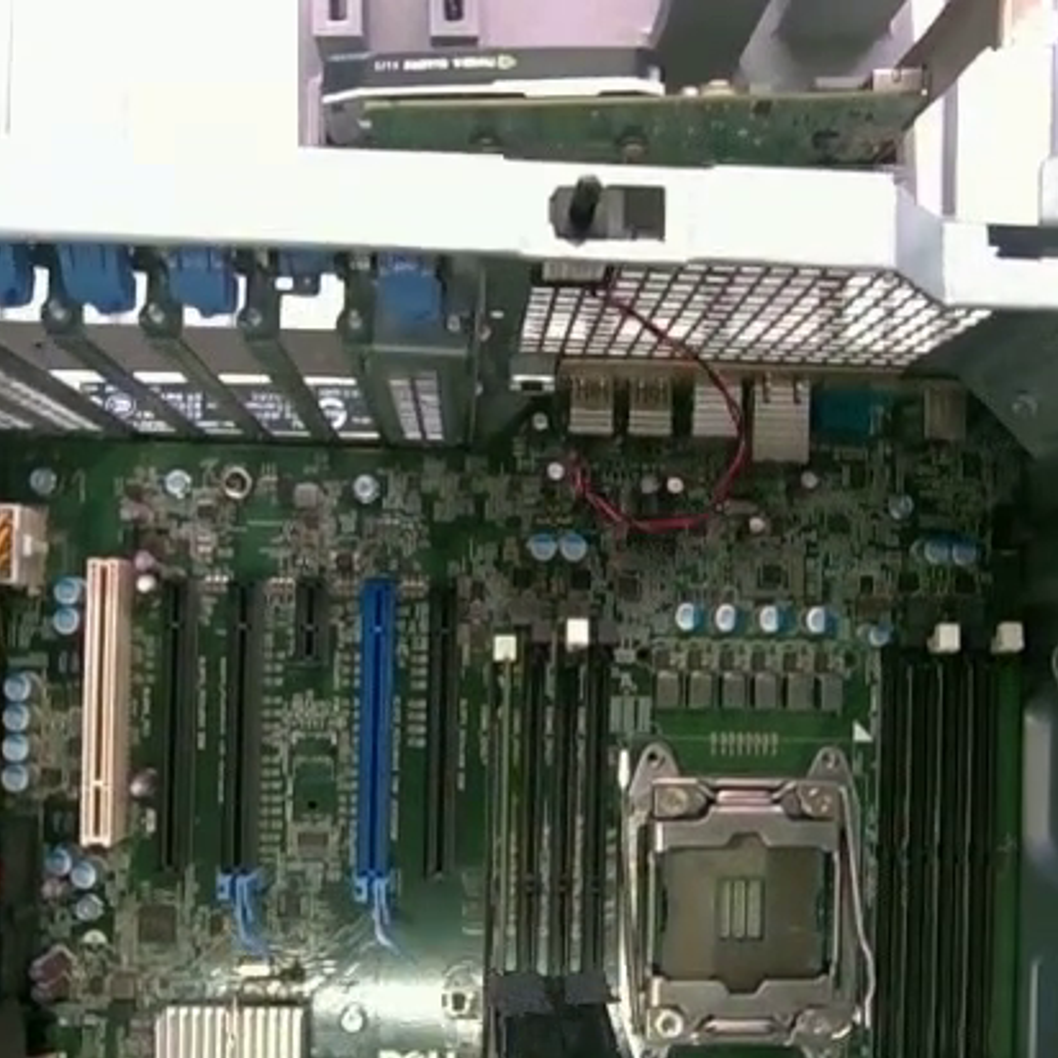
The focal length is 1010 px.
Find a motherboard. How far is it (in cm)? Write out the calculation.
Pixel: (386, 733)
Edges: (31, 815), (1007, 736)
Apparent size = √((1007 - 31)² + (815 - 736)²) = 979 px
Real size ≈ 31.4 cm
Distance from the camera = focal length · real size / apparent size = 1010 · 31.4 / 979 = 32.4 cm
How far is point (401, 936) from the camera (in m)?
0.32
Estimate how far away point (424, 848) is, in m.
0.32
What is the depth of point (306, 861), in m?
0.32
